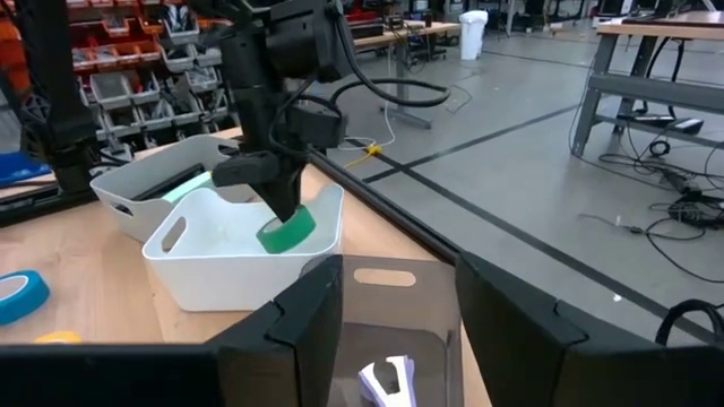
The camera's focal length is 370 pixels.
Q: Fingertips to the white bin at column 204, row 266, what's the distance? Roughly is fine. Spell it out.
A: twelve inches
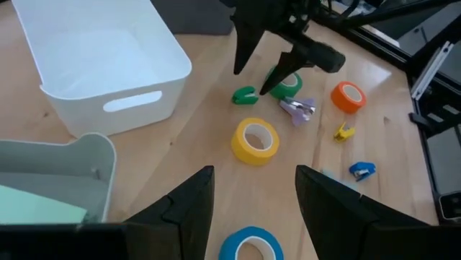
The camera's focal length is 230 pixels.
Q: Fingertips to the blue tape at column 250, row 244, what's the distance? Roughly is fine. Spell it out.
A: seven inches
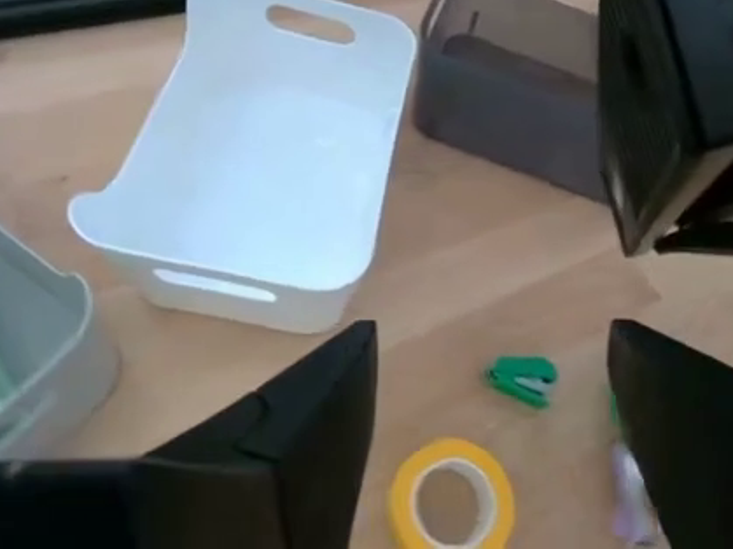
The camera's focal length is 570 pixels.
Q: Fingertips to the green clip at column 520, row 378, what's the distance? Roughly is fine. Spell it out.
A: nine inches
